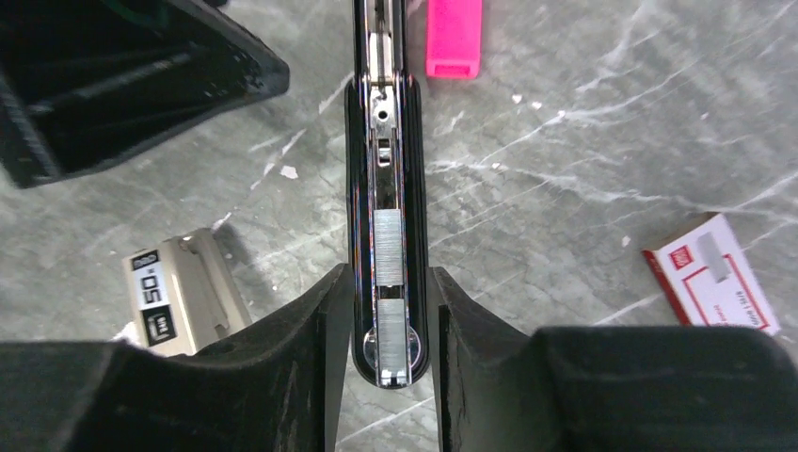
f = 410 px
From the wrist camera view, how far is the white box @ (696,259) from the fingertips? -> Around 0.159 m.
